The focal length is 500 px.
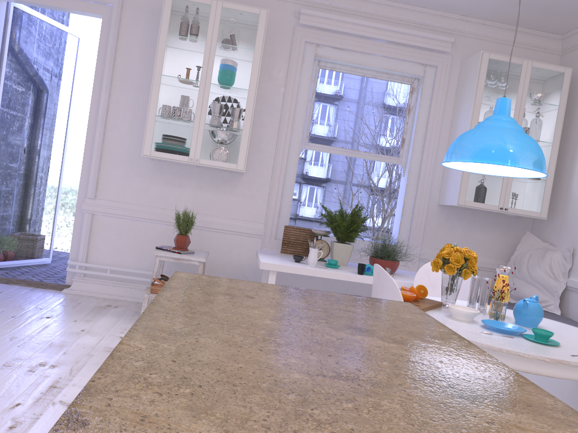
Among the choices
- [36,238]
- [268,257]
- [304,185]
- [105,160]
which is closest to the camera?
[268,257]

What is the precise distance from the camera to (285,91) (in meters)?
4.40

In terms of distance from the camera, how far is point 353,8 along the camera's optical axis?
4430 millimetres

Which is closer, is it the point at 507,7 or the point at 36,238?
the point at 507,7

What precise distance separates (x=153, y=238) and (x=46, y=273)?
4.44 ft

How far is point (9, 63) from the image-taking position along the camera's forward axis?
4.47m

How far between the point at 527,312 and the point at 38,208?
4529mm

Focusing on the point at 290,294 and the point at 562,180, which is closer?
the point at 290,294

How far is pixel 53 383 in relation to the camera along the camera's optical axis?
8.13 feet

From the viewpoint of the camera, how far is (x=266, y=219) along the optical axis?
4.44 metres

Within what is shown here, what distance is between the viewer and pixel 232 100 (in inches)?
157

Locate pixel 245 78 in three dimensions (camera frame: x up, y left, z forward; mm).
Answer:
(1104, 348, 3987)

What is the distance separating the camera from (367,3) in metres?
4.42

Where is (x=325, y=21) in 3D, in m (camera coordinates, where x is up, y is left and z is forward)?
(1.69, -0.32, 4.34)

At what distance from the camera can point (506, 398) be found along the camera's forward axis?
0.72 meters

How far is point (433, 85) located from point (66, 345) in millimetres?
3671

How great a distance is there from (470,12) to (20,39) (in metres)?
4.03

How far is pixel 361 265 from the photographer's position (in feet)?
11.7

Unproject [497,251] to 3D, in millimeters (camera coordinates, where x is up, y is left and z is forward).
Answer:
(-331, -1955, 4692)

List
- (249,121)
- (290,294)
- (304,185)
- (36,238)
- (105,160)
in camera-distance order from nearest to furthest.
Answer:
(290,294), (249,121), (105,160), (36,238), (304,185)

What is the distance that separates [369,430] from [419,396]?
0.15 metres

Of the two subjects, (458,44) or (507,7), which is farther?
(458,44)

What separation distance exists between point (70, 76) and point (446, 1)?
3.72 m
